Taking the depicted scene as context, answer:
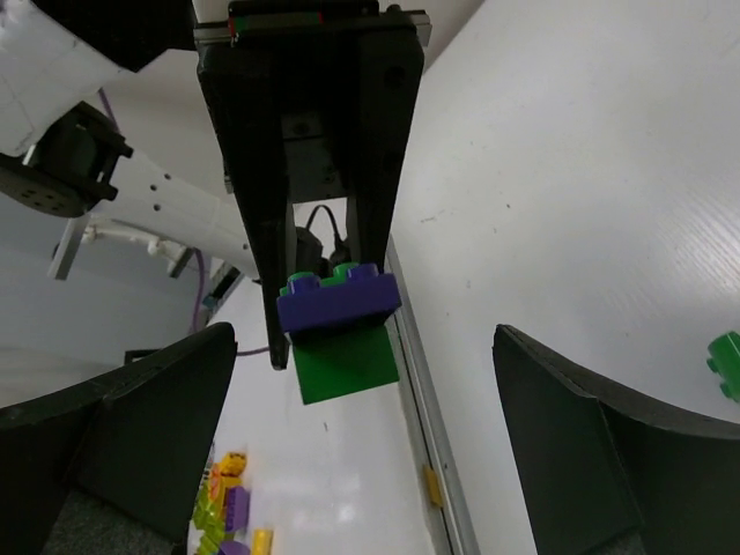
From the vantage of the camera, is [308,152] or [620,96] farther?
[620,96]

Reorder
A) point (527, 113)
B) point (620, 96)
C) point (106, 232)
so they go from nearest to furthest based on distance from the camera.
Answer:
1. point (620, 96)
2. point (527, 113)
3. point (106, 232)

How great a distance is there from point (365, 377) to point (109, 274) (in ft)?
9.046

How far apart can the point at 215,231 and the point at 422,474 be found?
1.095 ft

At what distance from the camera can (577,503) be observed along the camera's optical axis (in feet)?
0.278

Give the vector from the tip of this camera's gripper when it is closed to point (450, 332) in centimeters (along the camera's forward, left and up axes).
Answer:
(34.0, -8.1, -4.3)

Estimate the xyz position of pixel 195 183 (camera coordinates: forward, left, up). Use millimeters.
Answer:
(807, 329, 162)

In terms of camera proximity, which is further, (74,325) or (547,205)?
(74,325)

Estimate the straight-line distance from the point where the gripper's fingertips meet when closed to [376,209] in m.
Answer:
0.053

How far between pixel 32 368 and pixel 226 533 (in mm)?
2259

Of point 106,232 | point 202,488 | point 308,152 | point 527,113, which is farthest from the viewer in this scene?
point 106,232

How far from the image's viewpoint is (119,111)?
703 mm

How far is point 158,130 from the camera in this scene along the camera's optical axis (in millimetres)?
729

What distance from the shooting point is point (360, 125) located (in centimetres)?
15.9

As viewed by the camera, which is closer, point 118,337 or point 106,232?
point 106,232

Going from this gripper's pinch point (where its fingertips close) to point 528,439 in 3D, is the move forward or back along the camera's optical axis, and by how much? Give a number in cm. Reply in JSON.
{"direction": "back", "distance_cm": 3.6}

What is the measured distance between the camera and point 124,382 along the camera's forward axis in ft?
0.303

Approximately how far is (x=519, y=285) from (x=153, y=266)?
8.535ft

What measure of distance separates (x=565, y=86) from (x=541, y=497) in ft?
1.553

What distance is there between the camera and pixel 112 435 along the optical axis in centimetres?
8.3

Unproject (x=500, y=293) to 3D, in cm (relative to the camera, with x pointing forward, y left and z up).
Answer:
(45.3, -11.9, -1.9)

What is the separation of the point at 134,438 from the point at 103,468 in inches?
0.41

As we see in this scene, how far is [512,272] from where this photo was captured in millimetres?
449

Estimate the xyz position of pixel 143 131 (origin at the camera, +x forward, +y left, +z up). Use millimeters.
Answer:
(727, 382, 231)

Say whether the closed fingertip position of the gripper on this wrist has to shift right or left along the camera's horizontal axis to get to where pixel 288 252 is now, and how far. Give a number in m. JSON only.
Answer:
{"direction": "left", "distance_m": 0.031}

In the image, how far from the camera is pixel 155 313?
8.466 feet

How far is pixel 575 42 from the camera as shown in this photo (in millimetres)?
483
